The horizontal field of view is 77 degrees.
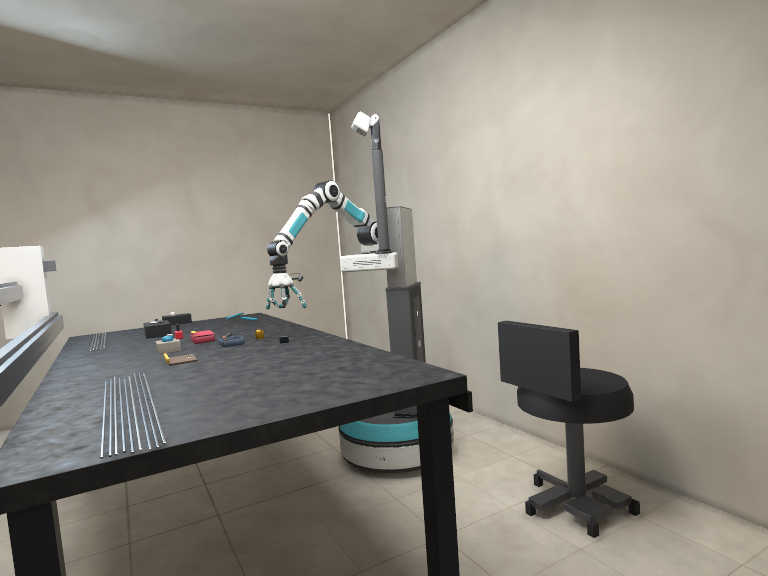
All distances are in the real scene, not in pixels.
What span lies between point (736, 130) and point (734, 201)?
0.816 ft

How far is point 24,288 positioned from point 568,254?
2.834 metres

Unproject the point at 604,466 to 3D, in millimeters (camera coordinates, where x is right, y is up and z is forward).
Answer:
(1056, -855, 2322)

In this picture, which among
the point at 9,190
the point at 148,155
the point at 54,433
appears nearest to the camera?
the point at 54,433

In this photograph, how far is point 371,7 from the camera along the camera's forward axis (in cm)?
269.5

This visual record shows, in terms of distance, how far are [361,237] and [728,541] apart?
1940 millimetres

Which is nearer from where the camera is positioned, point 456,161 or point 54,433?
point 54,433

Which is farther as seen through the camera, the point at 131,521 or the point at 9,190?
the point at 9,190

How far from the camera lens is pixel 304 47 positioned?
124.18 inches

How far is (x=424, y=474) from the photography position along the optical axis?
4.702 feet

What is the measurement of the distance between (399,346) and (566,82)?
4.931 feet

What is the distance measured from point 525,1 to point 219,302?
318.2cm

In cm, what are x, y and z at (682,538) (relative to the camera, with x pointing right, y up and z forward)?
(107.4, -90.1, 174.4)

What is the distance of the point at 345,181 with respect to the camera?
4526mm

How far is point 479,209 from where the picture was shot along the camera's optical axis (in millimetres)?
2944

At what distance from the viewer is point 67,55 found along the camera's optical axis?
302.1cm

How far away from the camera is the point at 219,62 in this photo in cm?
329.6

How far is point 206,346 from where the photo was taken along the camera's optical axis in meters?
2.140

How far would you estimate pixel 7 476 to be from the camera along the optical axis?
2.988ft

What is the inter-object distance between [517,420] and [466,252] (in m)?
1.066

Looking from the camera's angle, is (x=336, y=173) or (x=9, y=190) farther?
(x=336, y=173)

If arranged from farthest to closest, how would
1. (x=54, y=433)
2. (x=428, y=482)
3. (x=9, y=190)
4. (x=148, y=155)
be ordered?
(x=148, y=155) > (x=9, y=190) > (x=428, y=482) > (x=54, y=433)

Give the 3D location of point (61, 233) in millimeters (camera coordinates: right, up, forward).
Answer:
(-2413, 408, 3628)
